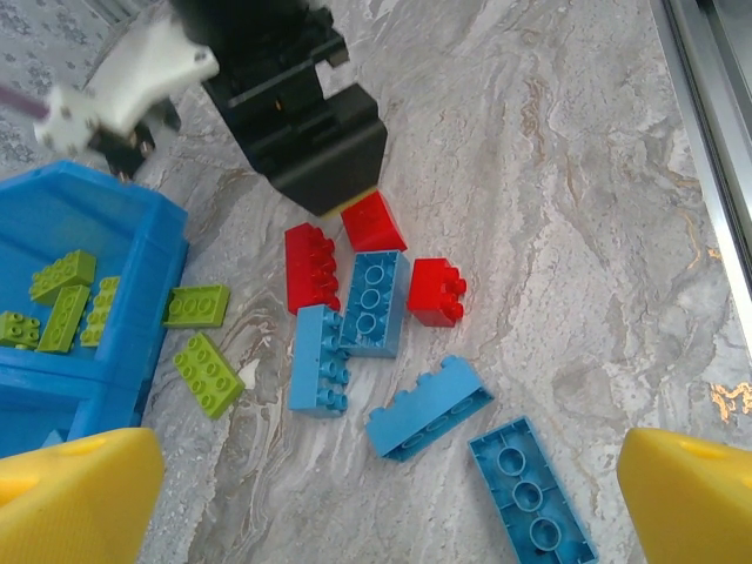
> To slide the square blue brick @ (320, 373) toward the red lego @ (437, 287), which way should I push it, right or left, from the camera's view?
Right.
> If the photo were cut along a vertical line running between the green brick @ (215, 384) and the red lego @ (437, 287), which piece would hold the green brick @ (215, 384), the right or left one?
Left.
